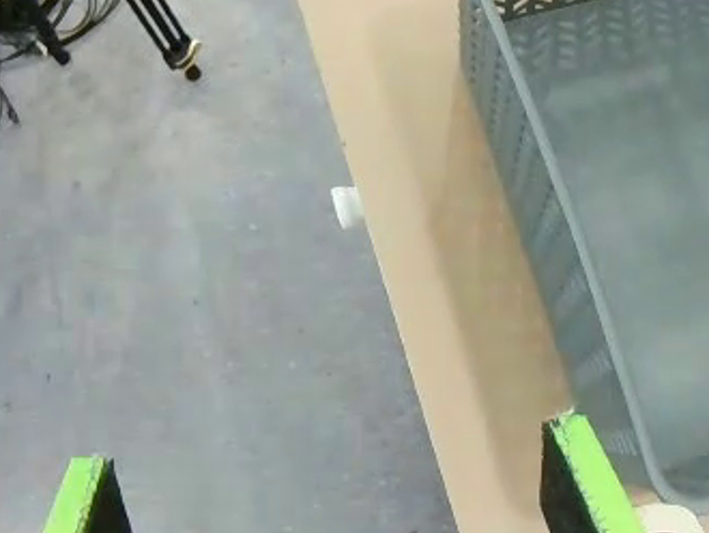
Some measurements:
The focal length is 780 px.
Between pixel (108, 228) and pixel (424, 228), the one more in the foreground is pixel (424, 228).
Weighing pixel (428, 177) against pixel (602, 329) for camera distance, the nearer is pixel (602, 329).
Pixel (84, 263) and pixel (602, 329) are 1.26 m apart.
From the viewpoint of this photo, pixel (377, 443) is 1.26 m away.
In camera coordinates, pixel (50, 155) has a depth of 1.46 m.
